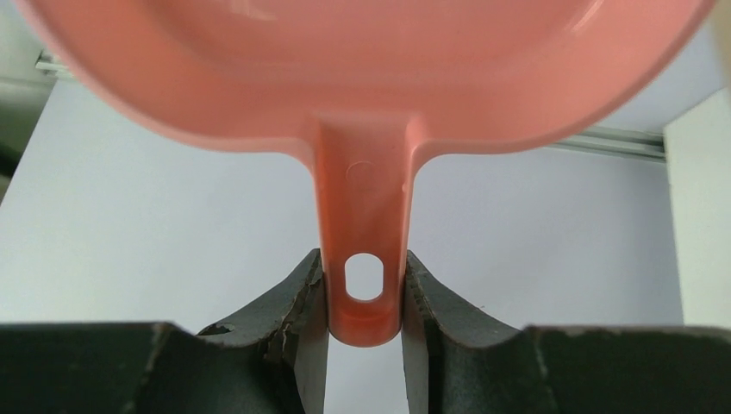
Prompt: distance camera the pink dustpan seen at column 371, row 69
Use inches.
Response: The pink dustpan seen at column 371, row 69 sits about 4.4 in away.

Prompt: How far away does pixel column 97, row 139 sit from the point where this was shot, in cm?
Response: 55.8 cm, roughly.

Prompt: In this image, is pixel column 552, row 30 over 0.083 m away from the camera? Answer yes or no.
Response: yes

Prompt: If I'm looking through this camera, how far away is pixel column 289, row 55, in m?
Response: Around 0.109 m.

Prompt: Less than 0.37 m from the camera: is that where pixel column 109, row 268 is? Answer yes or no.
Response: no

